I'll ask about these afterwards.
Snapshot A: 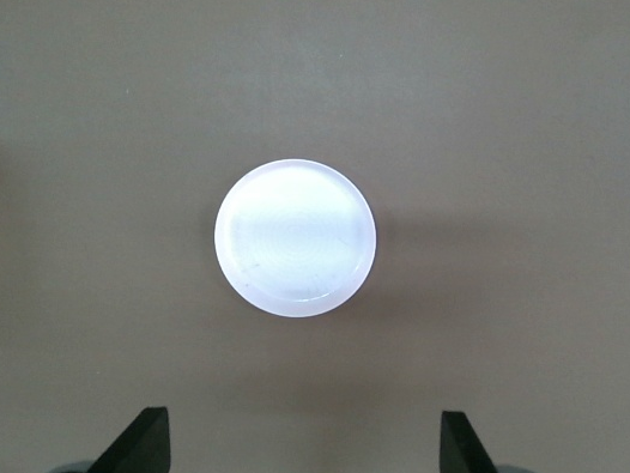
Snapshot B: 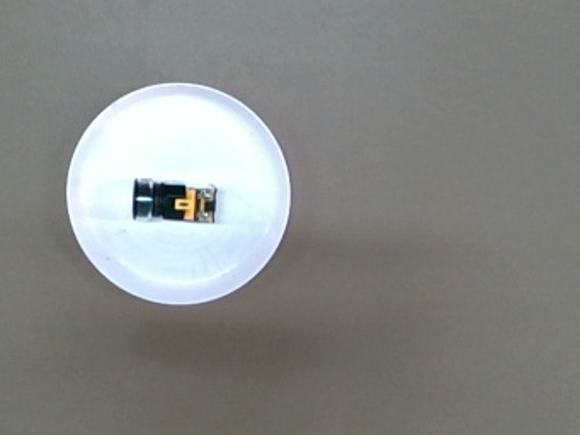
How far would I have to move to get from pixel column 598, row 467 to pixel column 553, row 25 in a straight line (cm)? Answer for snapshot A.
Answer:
Close to 56.2 centimetres.
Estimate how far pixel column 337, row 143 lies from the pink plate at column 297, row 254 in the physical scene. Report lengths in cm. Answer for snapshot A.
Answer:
That's roughly 13.8 centimetres.
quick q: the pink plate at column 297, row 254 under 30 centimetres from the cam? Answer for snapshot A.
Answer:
no
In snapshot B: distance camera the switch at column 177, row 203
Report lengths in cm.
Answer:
About 52.2 centimetres.
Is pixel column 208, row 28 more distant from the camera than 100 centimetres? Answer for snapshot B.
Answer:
no
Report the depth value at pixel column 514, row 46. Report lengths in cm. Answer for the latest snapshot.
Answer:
That's 57.0 centimetres.
